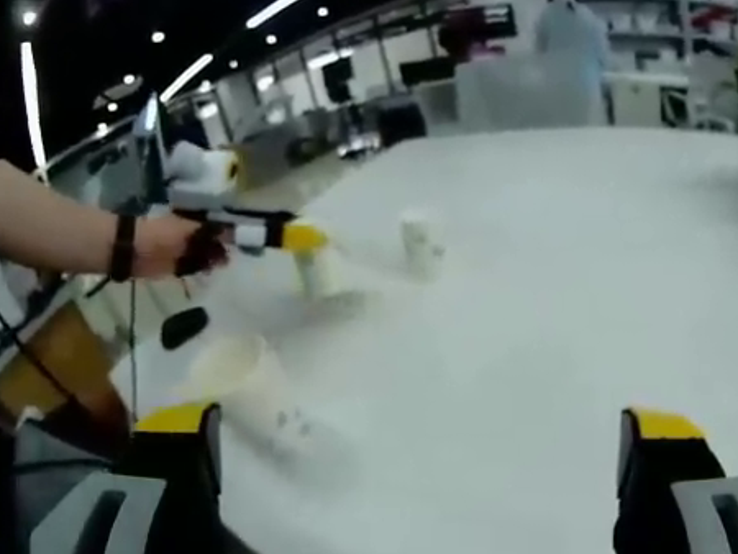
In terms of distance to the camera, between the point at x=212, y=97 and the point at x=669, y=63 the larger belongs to the point at x=212, y=97.
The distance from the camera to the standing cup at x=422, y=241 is 42 cm.
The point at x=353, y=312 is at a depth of 44 cm.
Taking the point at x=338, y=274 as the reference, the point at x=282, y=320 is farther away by 8 cm.
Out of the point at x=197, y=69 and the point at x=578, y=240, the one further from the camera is the point at x=197, y=69.
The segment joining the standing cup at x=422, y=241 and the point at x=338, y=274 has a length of 11 cm.
